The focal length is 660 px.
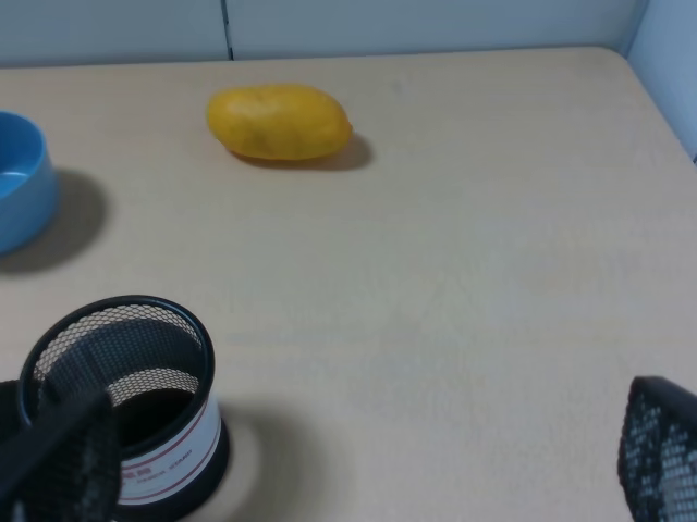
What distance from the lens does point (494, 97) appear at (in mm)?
635

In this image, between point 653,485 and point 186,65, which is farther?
point 186,65

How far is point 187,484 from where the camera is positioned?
1.130ft

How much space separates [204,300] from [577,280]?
27.0 cm

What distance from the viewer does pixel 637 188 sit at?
1.817ft

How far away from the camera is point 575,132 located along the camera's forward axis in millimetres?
603

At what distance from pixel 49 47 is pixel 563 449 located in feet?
1.887

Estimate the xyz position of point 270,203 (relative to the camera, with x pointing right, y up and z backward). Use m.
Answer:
(-0.064, 0.047, -0.533)

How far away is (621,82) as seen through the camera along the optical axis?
0.655 meters

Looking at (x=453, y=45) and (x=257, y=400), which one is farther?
(x=453, y=45)

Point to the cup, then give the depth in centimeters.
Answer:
(159, 442), 29.8 centimeters

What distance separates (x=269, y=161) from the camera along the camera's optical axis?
1.864 ft

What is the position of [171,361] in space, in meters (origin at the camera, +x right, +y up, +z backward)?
(-0.099, -0.055, -0.370)

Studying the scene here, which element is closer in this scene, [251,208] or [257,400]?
[257,400]

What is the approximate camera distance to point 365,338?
449mm

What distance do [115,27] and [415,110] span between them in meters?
0.293

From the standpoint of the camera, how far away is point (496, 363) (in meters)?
0.438

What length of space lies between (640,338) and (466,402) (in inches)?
5.28
